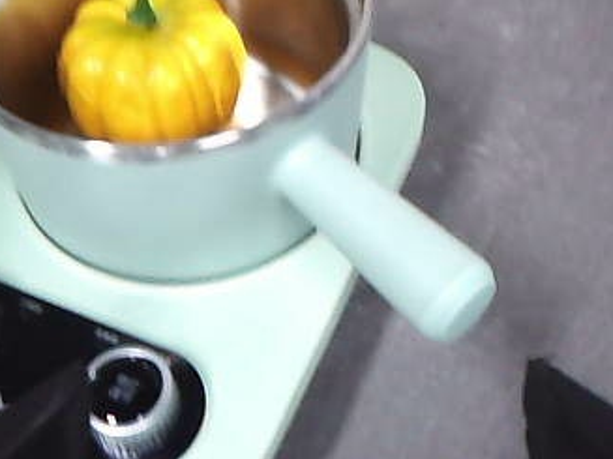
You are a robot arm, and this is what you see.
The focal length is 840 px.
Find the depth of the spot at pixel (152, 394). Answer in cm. 29.5 cm.
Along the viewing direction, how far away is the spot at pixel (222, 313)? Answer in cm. 33.5 cm.
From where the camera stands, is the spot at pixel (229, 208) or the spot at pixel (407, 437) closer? The spot at pixel (229, 208).
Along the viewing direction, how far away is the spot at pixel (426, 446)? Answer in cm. 36.1 cm.
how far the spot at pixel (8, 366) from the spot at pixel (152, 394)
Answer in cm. 6.4 cm.
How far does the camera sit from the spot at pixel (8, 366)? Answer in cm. 32.0 cm.
